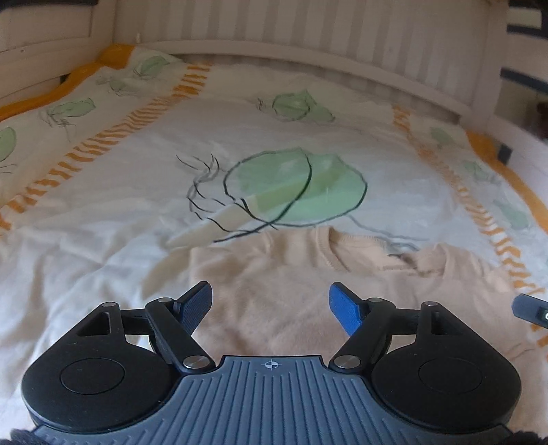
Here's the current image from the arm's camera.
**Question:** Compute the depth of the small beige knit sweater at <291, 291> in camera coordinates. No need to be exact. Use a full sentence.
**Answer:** Looking through the camera, the small beige knit sweater at <291, 291> is about 218 millimetres away.

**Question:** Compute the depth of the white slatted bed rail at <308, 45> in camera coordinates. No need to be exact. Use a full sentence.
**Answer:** Looking through the camera, the white slatted bed rail at <308, 45> is about 854 millimetres away.

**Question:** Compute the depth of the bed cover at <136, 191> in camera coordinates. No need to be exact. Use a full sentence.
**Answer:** Looking through the camera, the bed cover at <136, 191> is about 311 millimetres away.

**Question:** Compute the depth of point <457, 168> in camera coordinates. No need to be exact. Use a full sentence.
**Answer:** Looking through the camera, point <457, 168> is about 632 millimetres away.

